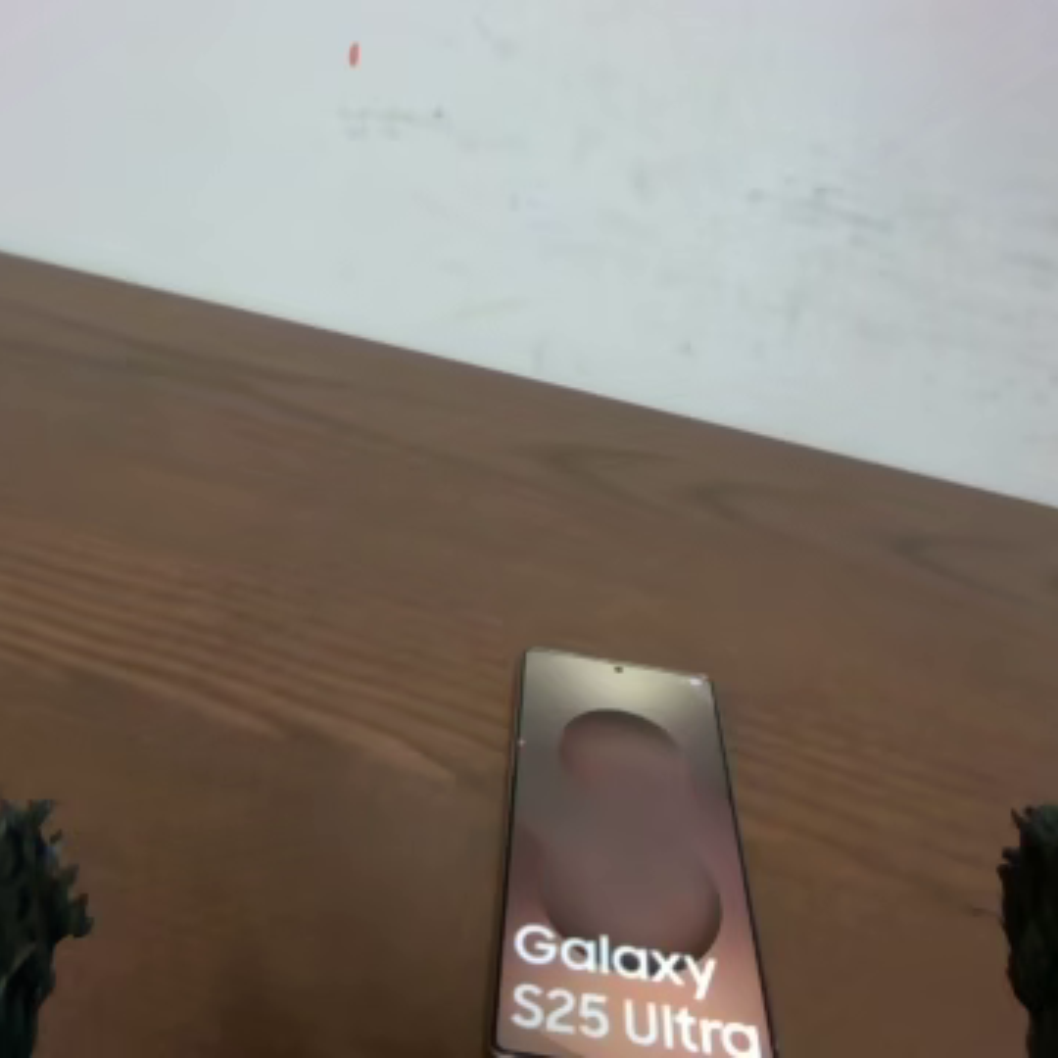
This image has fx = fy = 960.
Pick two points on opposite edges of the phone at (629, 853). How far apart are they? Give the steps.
Actual size ≈ 7.6 cm
Edge pixels: (506, 853), (742, 853)
Size in the image = 742 - 506 = 236 px
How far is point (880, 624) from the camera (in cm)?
45.1
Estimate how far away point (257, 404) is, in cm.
51.7
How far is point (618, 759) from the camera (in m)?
0.328
